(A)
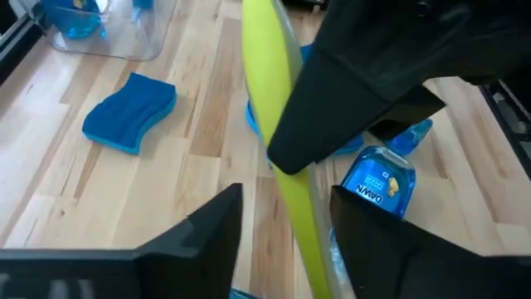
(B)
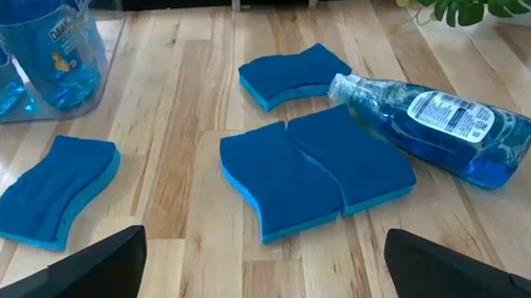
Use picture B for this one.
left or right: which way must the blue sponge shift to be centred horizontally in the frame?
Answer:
Right.
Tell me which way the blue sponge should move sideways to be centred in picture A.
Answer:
Right.
